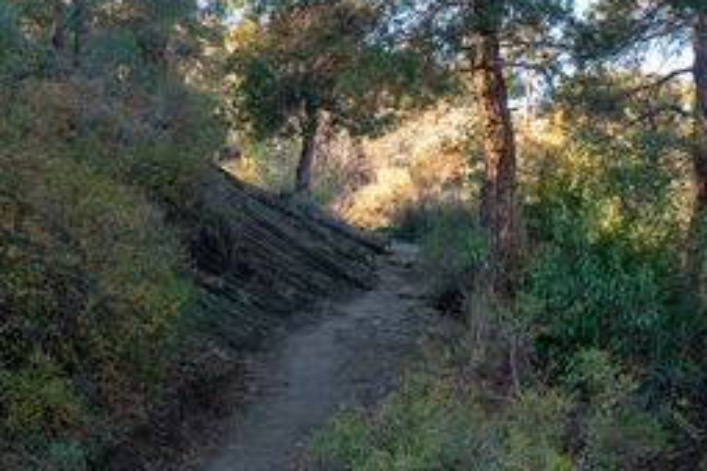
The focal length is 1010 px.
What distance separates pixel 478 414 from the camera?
8.22m

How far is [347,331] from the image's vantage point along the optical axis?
58.5 ft

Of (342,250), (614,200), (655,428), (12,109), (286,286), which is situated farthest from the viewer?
(342,250)

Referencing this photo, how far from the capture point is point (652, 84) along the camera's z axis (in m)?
16.3

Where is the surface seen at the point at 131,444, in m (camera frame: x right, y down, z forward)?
(-2.23, 2.10, 9.84)

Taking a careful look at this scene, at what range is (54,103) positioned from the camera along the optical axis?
14.3 m

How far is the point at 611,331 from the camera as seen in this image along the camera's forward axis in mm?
15121

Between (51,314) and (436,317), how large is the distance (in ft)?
32.9

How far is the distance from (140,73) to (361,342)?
6817mm

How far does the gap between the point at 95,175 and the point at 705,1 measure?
28.0ft

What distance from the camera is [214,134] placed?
59.8 feet

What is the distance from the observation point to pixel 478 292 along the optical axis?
16.1m

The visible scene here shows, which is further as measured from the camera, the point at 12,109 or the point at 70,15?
the point at 70,15

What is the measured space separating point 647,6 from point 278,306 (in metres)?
7.88

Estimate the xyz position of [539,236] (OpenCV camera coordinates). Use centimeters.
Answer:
(303, 5, 1703)

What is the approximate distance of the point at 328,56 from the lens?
628 inches

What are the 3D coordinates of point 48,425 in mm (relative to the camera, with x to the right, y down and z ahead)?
(-2808, 1747, 8953)

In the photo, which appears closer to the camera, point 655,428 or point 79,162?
point 655,428

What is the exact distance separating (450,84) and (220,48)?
515 inches

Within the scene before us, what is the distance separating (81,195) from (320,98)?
260 inches

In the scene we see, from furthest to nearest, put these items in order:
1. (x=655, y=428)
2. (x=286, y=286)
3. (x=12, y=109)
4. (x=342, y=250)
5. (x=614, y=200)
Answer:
1. (x=342, y=250)
2. (x=286, y=286)
3. (x=614, y=200)
4. (x=12, y=109)
5. (x=655, y=428)

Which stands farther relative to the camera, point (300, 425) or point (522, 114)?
point (522, 114)

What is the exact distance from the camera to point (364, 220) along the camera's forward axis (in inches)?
1488
